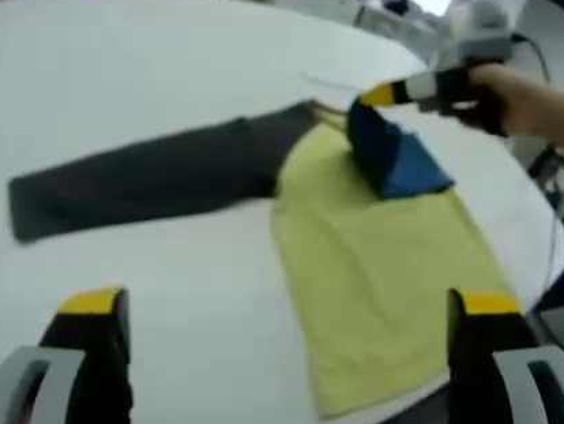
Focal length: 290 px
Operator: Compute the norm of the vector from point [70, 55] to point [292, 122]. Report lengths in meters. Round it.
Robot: 0.44 meters
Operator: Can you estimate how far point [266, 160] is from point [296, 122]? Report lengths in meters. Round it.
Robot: 0.11 meters
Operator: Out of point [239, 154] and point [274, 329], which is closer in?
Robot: point [274, 329]
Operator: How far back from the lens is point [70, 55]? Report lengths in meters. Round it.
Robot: 0.37 meters
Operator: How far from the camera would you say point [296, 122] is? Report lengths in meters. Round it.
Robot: 0.43 meters
